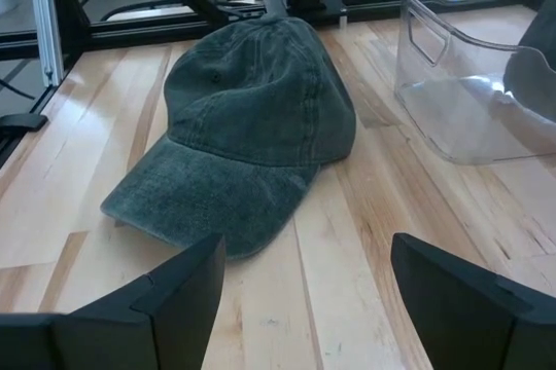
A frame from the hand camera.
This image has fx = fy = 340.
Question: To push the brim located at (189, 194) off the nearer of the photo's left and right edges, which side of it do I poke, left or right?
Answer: Right

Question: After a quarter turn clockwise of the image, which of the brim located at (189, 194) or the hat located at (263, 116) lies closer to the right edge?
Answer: The hat

